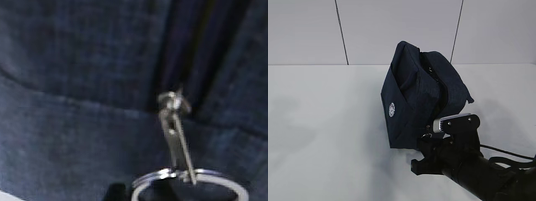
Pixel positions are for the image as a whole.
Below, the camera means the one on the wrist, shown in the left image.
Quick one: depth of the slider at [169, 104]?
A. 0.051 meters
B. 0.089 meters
B
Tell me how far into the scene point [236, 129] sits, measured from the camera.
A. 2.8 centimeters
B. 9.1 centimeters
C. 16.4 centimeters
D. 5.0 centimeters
B
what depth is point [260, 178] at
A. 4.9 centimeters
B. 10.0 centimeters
B
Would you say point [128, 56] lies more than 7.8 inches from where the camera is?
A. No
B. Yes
A
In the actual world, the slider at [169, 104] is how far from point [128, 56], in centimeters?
1.3 centimeters
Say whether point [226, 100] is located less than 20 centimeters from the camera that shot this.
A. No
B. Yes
B
